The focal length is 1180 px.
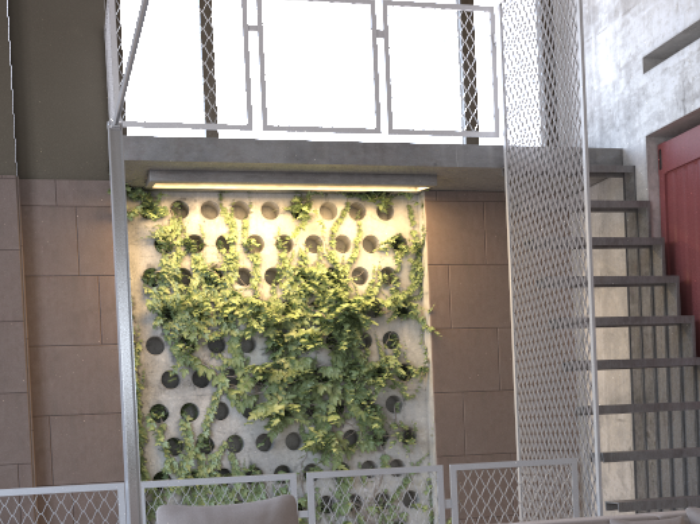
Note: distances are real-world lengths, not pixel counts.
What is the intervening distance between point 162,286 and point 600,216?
341 centimetres

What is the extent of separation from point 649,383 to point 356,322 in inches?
90.8

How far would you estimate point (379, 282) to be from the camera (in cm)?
942

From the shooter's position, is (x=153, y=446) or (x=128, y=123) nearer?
(x=128, y=123)

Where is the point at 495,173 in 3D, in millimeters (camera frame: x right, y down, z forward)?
(1079, -644, 8912)

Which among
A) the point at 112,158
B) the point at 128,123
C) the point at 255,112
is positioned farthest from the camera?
the point at 255,112

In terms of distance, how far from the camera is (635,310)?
8717 millimetres

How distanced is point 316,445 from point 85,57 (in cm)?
328

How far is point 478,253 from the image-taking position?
9468 millimetres

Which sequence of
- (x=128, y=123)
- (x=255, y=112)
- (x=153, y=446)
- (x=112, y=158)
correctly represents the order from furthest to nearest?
(x=255, y=112) → (x=153, y=446) → (x=128, y=123) → (x=112, y=158)

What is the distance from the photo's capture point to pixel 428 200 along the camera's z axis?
9437 mm

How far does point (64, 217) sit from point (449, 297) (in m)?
2.94

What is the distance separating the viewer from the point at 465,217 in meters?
9.49

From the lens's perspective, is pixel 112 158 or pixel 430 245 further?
pixel 430 245

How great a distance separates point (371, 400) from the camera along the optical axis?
9.33 metres

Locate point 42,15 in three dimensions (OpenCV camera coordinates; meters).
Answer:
(-2.18, -1.72, 9.03)

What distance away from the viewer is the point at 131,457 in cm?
556

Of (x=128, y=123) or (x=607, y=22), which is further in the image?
(x=607, y=22)

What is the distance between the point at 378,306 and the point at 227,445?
161cm

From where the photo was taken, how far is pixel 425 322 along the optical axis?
30.8 feet

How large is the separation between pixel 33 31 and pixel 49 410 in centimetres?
271

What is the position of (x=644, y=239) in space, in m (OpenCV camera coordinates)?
(2.06, -0.16, 8.31)

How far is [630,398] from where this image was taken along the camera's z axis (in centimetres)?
876
